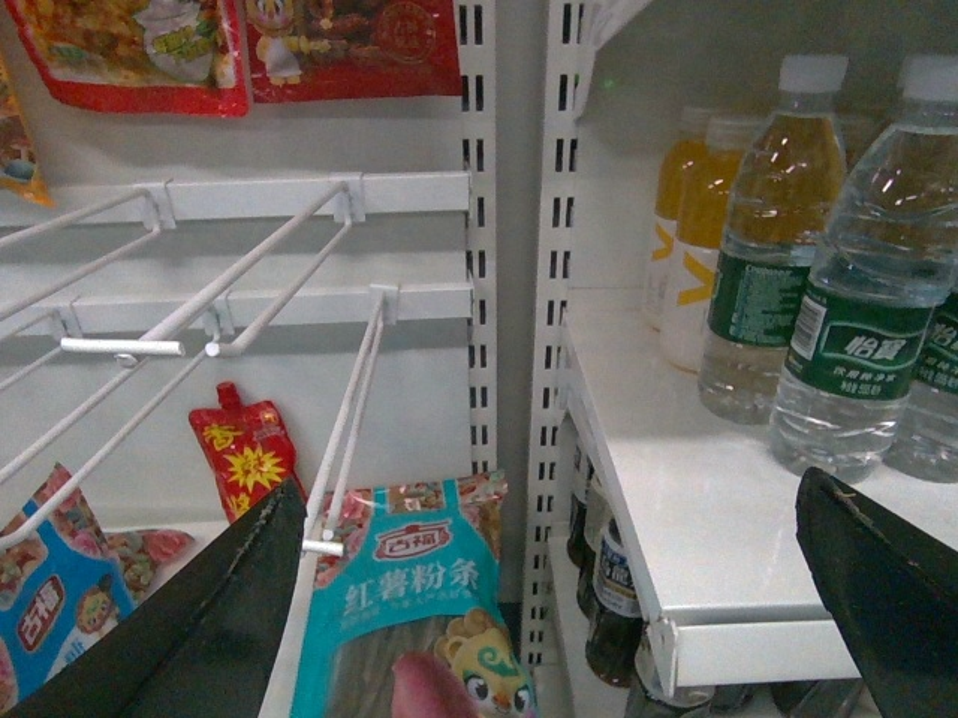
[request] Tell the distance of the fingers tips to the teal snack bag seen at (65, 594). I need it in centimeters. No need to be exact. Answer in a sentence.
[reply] The gap from the gripper tips to the teal snack bag seen at (65, 594) is around 43 centimeters.
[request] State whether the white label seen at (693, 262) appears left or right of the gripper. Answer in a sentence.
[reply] The white label seen at (693, 262) lies to the gripper's right.
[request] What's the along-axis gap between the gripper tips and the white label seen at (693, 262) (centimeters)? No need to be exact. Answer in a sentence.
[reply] Ignoring sideways offset, the white label seen at (693, 262) is ahead of the fingertips along the tool axis by 34 centimeters.
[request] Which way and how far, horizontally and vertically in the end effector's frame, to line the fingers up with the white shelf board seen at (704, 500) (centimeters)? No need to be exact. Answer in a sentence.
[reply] The gripper should go 11 centimeters to the right and 17 centimeters down.
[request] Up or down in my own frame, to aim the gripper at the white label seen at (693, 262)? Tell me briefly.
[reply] You'd move down.
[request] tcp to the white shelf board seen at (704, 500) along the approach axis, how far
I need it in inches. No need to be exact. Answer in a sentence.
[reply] The remaining forward travel before the fingers are even with the white shelf board seen at (704, 500) is 7 inches.
